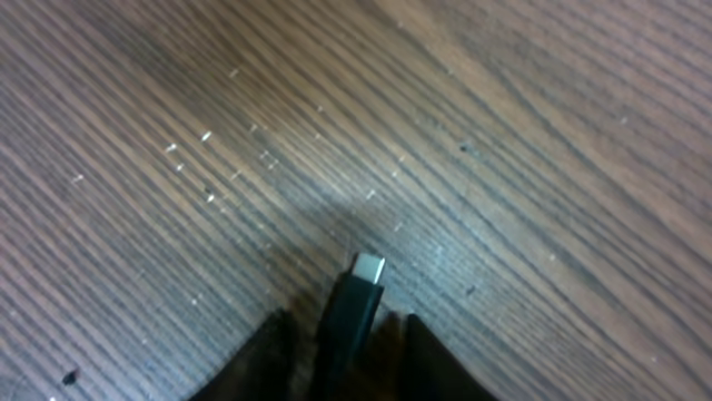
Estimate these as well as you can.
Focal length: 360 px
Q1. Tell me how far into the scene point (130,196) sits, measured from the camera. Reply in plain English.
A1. The camera is 0.106m from point (130,196).

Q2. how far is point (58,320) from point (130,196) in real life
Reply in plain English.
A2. Around 0.038m.

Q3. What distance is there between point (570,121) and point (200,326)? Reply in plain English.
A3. 0.134m

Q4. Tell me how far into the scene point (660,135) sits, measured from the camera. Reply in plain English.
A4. Maybe 0.124m.

